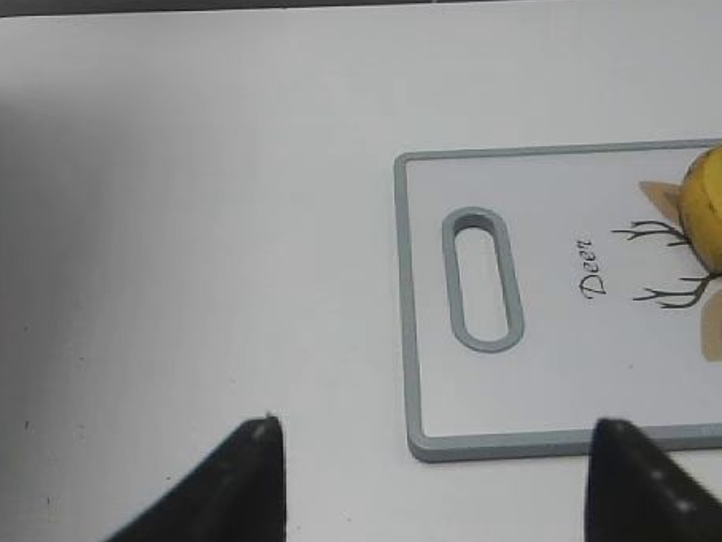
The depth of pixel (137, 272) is 0.482 metres.
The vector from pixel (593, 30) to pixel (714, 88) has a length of 0.112 metres.
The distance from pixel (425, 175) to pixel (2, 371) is 0.274 metres.
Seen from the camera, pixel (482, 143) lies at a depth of 0.540 metres.
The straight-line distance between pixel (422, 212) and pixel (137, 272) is 0.177 metres.
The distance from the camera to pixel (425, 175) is 0.517 metres.
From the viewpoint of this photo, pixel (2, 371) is 0.441 metres away.
